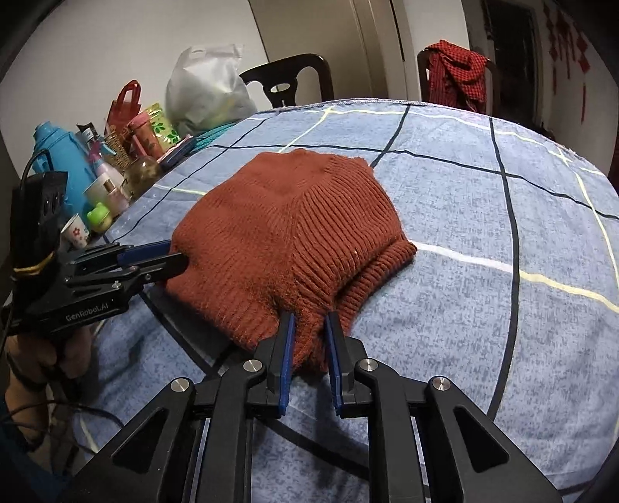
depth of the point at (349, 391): 2.6 in
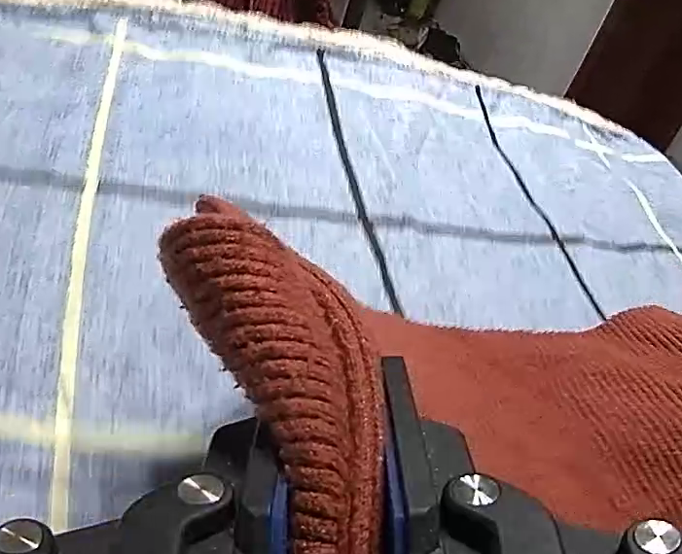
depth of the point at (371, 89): 18.9 in
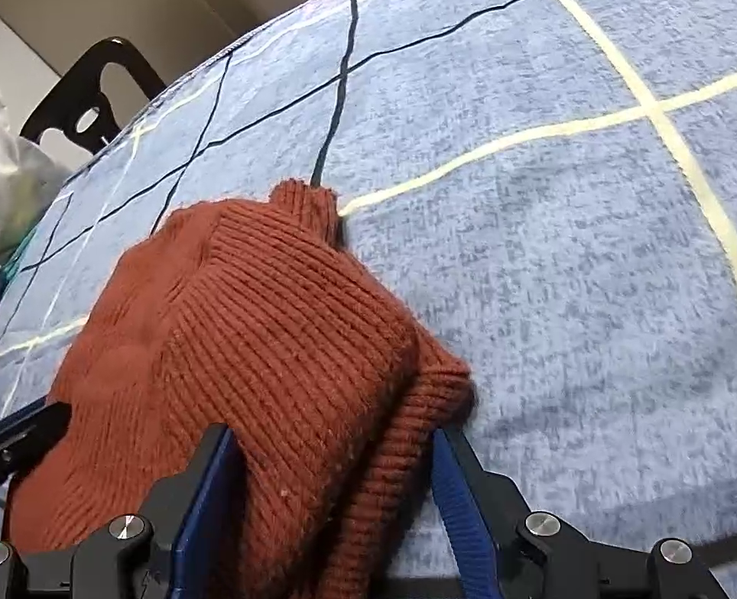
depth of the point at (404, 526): 4.6 in
